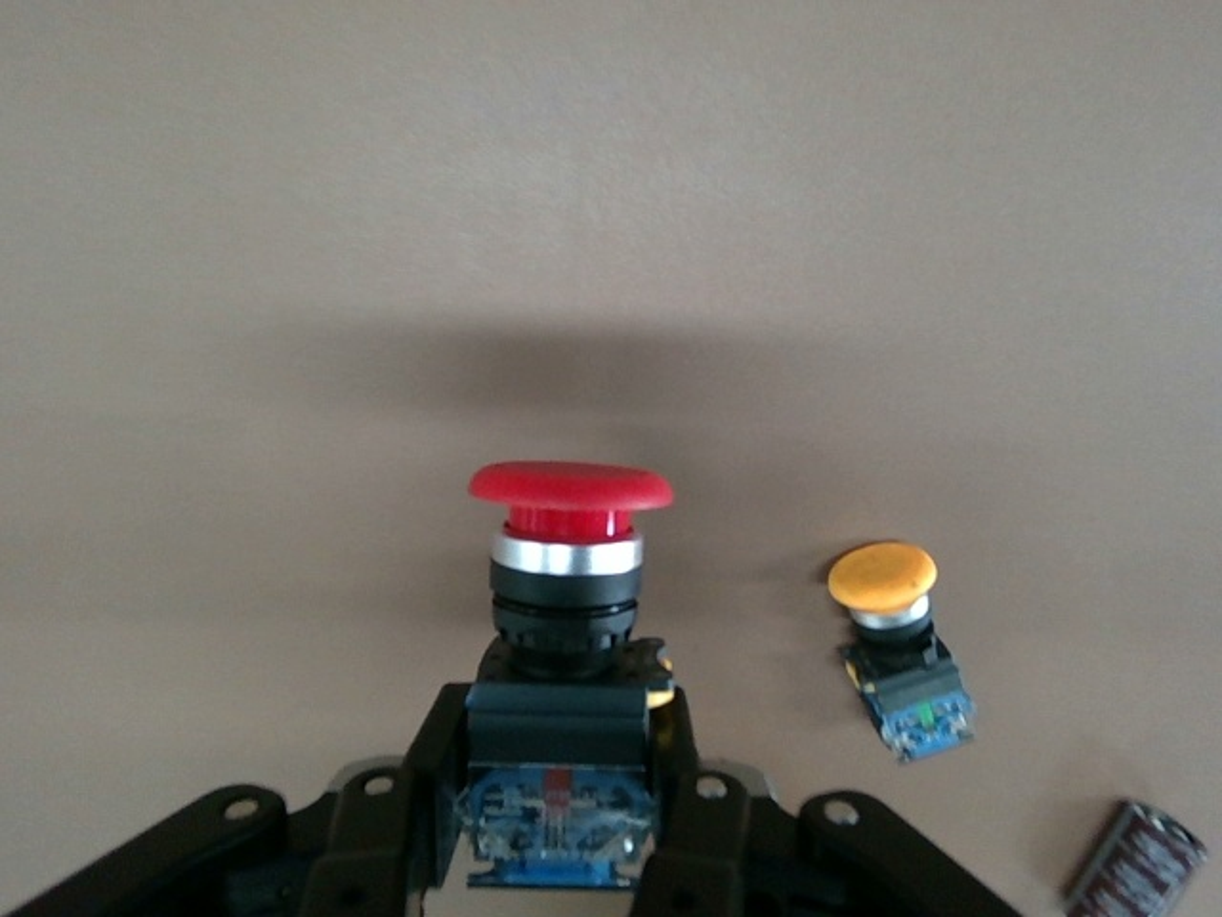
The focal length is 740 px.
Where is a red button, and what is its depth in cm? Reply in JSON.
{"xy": [571, 490], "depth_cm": 14.0}
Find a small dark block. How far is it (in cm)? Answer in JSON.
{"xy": [1127, 854], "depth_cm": 31.7}
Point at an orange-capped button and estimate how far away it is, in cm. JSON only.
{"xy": [886, 577], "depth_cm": 27.1}
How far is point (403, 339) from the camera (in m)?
0.265
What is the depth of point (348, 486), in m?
0.278
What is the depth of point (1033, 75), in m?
0.251
